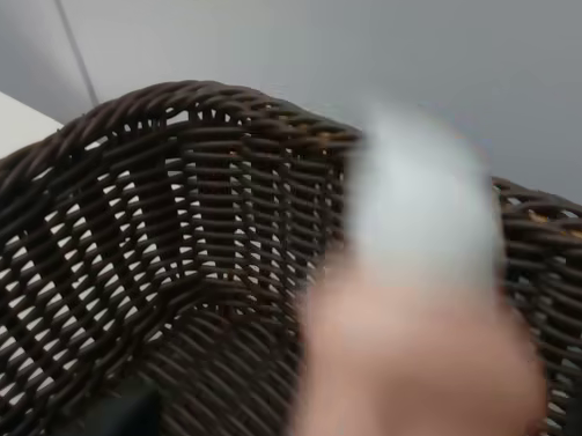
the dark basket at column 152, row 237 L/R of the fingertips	Left
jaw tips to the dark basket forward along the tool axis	7.8 in
